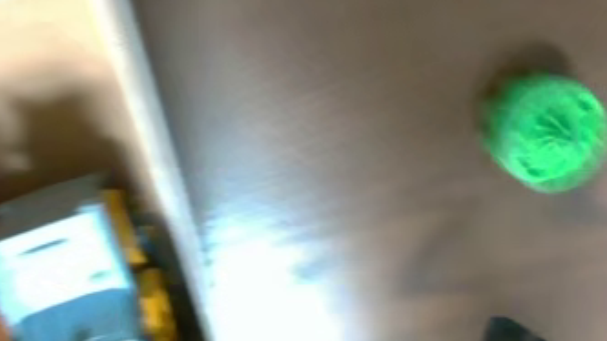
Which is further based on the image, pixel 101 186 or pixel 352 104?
pixel 352 104

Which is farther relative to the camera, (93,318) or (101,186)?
(101,186)

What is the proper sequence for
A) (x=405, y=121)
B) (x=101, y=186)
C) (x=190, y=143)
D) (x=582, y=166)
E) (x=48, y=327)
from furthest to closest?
(x=582, y=166) > (x=405, y=121) > (x=190, y=143) > (x=101, y=186) > (x=48, y=327)

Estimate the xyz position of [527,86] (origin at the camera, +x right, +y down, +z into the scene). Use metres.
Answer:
(0.104, -0.040, 0.293)

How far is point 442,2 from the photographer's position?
0.934ft

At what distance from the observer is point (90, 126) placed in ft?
0.840

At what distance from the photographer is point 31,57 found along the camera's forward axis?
9.40 inches

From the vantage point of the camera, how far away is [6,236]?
205 millimetres

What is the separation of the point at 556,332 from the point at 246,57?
25.2 centimetres

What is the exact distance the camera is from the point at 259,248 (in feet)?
0.991

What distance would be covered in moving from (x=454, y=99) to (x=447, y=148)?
2.6 cm

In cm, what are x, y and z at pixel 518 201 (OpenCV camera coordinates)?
(11.3, 1.6, 33.5)

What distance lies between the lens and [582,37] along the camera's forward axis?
12.24 inches

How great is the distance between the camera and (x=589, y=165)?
1.112 ft

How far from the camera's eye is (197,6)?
0.253 m

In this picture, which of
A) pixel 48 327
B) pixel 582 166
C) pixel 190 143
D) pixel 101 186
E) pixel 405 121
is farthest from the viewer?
pixel 582 166

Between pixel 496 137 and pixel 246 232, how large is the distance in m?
0.130

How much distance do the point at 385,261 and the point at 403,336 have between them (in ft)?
0.166

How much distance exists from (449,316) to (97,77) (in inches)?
9.16

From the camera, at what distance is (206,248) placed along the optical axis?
0.295 m

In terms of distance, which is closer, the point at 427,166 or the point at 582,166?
the point at 427,166

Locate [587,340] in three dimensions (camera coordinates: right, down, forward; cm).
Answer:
(16.8, 10.1, 38.4)

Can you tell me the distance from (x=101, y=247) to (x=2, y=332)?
0.053 meters
